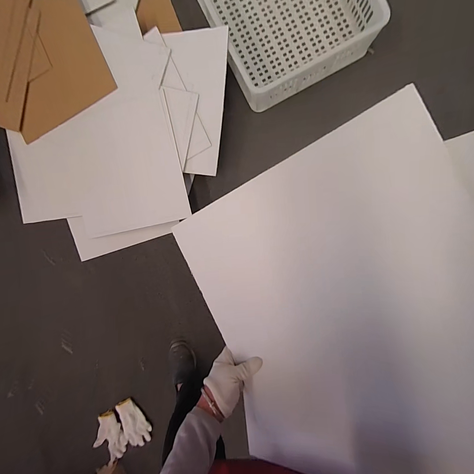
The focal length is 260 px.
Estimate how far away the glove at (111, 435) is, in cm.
97.5
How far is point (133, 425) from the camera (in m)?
0.956
